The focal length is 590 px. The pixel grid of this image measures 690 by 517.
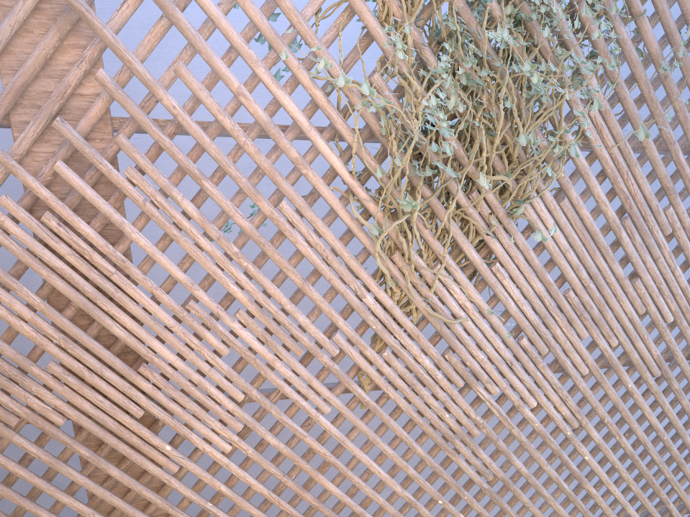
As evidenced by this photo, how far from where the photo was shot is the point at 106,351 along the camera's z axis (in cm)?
176

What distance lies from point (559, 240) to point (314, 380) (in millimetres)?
998

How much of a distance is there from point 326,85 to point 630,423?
173cm

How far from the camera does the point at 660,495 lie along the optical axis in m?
2.54

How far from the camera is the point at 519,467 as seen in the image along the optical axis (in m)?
2.26

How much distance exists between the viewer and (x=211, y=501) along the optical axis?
6.28 ft

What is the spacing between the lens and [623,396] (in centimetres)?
250

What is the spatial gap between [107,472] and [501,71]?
171 cm

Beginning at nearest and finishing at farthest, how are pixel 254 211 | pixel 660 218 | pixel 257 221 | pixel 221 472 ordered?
1. pixel 257 221
2. pixel 254 211
3. pixel 660 218
4. pixel 221 472

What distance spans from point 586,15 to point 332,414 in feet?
7.06

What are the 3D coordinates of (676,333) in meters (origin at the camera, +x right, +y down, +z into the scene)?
(2.17, 0.46, 4.00)

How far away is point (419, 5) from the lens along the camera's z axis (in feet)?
6.62

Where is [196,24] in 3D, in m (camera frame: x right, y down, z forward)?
(-0.67, -0.97, 3.30)

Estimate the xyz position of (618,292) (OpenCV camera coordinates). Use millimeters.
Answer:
(1028, 122, 2359)

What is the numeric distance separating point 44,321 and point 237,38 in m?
0.90

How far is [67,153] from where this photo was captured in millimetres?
1795

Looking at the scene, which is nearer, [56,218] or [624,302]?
[56,218]

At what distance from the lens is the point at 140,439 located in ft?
5.86

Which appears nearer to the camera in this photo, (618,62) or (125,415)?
(125,415)

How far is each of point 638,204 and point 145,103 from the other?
1.67 meters

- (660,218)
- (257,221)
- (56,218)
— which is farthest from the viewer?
(660,218)

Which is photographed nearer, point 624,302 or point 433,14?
point 433,14

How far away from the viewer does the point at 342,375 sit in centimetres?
200
